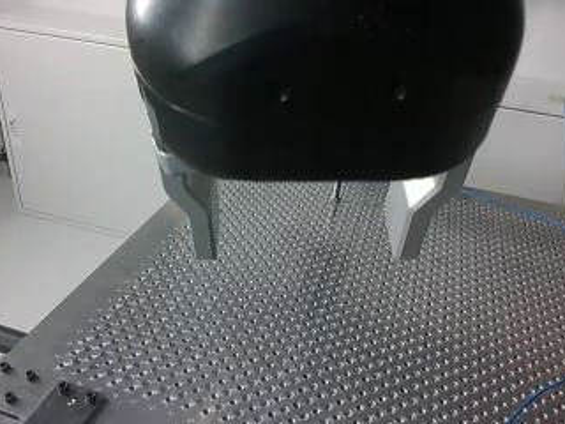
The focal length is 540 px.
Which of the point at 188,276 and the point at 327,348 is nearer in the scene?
the point at 327,348

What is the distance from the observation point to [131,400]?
0.512 m

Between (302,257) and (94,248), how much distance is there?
1.331 meters

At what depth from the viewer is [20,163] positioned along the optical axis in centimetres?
191.4

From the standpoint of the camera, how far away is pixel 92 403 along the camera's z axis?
0.500 metres

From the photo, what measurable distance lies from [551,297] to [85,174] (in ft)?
5.083

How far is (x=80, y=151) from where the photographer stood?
1808 mm

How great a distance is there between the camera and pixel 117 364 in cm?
55.0

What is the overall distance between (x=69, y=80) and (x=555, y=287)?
1.491m

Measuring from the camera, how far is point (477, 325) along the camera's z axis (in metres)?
0.665

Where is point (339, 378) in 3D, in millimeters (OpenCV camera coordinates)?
(61, 177, 567)

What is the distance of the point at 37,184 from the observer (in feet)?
6.360

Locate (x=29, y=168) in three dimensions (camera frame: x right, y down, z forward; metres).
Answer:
(-0.911, -0.156, 1.912)

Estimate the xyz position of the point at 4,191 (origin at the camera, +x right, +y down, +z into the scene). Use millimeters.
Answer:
(-1138, -83, 2171)

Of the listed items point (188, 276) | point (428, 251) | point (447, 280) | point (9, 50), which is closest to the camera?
point (188, 276)

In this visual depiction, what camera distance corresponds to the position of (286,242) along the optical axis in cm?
78.7

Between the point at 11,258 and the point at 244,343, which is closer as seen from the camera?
the point at 244,343

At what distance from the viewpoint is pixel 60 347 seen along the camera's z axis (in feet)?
1.850

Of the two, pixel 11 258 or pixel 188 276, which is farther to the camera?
pixel 11 258

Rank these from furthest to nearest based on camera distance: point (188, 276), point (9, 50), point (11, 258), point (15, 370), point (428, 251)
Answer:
point (11, 258), point (9, 50), point (428, 251), point (188, 276), point (15, 370)

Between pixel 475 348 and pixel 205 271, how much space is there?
345mm

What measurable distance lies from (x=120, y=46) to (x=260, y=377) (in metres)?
1.296

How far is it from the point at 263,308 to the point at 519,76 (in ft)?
3.887
